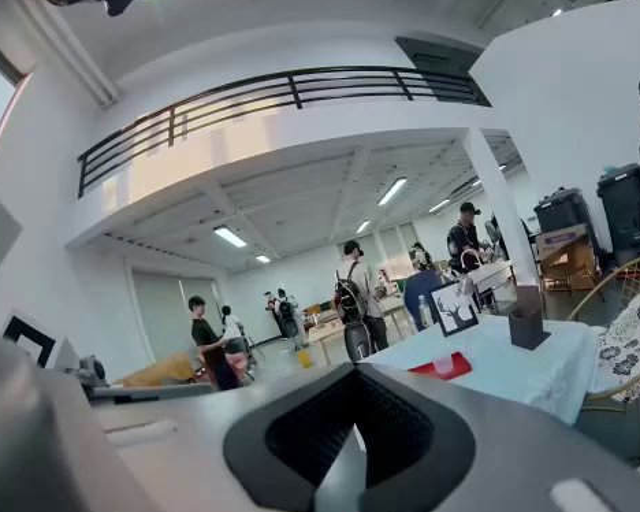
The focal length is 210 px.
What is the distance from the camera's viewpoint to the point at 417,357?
0.617 metres

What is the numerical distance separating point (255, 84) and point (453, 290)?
9.764 ft

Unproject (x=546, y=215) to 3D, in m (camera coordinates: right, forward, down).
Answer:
(2.483, 1.457, -0.501)

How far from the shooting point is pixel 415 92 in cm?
227.4

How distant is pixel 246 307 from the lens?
5.170 meters

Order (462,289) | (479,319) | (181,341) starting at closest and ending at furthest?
(462,289) < (479,319) < (181,341)

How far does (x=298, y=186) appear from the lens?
321.3 centimetres

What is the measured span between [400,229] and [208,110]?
4431 millimetres

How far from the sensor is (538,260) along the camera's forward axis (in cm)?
201.0

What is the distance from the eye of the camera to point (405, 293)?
4.962ft

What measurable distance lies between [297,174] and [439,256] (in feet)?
12.874

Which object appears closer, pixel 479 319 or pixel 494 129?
pixel 479 319

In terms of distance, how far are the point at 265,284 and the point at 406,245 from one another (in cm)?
366.2

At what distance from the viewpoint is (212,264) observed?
5345 mm

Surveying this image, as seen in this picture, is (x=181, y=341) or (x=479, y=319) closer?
(x=479, y=319)

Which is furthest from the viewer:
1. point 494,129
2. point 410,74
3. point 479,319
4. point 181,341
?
point 181,341

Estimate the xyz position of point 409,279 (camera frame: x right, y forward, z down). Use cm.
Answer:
(71.7, 155.0, 19.3)

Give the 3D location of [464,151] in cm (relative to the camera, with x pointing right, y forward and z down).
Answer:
(236.5, 276.9, -183.9)

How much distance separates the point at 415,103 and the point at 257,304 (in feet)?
16.953

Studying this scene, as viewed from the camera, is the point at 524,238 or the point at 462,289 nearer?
the point at 462,289

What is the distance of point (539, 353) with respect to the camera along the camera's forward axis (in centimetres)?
29.6

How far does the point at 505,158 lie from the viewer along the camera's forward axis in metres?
3.362

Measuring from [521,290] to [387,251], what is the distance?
4483mm
